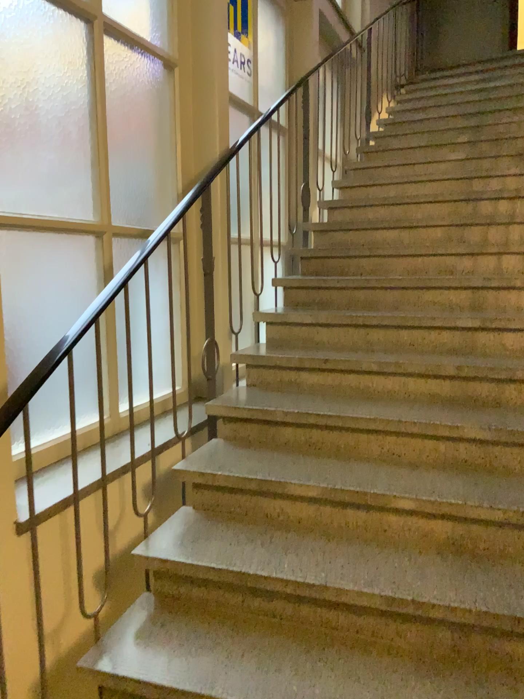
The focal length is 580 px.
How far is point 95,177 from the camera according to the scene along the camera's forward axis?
238cm

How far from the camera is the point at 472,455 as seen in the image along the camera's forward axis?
82.2 inches

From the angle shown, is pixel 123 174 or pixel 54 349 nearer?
pixel 54 349

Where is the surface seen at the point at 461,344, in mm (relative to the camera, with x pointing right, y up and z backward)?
(894, -10, -2584)

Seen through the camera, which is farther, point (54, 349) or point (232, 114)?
point (232, 114)

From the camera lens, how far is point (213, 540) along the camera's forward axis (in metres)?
1.90

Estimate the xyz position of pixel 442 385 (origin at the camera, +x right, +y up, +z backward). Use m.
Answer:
(0.75, -0.18, -2.39)

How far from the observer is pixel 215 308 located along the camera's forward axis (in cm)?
277

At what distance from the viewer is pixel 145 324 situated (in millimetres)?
2041

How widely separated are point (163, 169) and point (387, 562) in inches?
87.5

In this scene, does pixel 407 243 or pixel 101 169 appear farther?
pixel 407 243

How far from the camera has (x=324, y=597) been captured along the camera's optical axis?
1.70m

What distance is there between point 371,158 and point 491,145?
889 mm

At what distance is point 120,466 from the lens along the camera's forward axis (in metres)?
2.15

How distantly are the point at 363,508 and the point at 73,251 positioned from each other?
144 cm

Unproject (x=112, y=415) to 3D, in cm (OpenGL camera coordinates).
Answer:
(-48, -24, -186)

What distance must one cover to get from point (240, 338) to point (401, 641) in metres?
1.80

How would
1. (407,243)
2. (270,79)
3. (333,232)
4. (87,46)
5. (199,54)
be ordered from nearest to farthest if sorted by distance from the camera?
(87,46) → (199,54) → (407,243) → (333,232) → (270,79)

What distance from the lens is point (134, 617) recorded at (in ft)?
5.81

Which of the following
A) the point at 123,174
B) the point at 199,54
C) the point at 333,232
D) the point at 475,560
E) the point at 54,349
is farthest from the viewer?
the point at 333,232

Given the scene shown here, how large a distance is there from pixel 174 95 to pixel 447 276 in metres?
1.70

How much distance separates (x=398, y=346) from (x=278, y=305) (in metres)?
0.73

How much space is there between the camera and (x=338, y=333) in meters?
2.80
